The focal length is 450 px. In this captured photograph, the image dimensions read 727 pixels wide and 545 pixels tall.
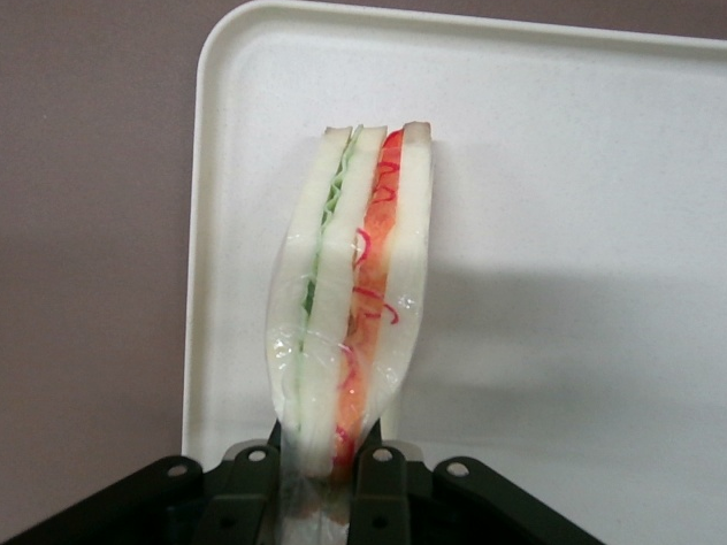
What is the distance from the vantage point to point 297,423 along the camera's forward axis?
12.8 cm

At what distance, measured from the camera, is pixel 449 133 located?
203mm

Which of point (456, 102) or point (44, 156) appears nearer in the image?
point (456, 102)

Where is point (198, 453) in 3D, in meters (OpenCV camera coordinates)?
(-0.089, 0.098, 0.239)

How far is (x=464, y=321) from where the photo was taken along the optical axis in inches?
8.52

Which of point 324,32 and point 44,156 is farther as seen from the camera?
point 44,156

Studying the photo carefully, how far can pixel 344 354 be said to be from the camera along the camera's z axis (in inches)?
5.20

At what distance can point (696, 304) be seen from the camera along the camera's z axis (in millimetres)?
206

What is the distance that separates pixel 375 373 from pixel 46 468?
23.5 centimetres

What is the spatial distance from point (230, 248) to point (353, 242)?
98mm

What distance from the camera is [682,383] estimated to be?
0.212 m

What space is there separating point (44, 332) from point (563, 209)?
273mm

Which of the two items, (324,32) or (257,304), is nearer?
(324,32)

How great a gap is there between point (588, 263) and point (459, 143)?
8.2 cm

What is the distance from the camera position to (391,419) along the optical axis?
0.221 metres

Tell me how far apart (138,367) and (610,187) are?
25.2 cm

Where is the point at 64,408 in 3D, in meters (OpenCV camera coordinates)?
(-0.166, 0.076, 0.246)

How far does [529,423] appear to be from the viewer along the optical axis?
0.222 meters

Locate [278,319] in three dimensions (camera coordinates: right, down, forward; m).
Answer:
(-0.026, 0.015, 0.139)

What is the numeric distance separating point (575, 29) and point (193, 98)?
17.4 centimetres

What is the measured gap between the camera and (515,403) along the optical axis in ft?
0.724
